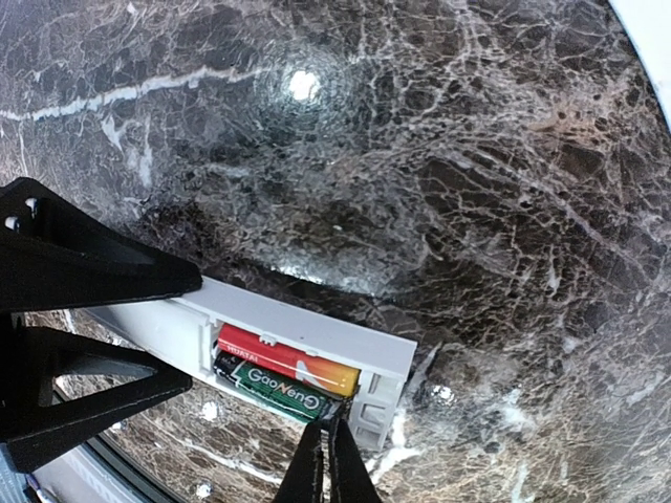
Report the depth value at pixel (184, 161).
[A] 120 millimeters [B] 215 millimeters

[A] 120 millimeters

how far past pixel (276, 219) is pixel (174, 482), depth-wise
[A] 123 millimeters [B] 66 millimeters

[B] 66 millimeters

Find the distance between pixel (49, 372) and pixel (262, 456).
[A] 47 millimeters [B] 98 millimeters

[B] 98 millimeters

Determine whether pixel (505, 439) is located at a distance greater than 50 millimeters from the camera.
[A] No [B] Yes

[B] Yes

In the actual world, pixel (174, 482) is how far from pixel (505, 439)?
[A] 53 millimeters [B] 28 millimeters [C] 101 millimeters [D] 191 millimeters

[D] 191 millimeters

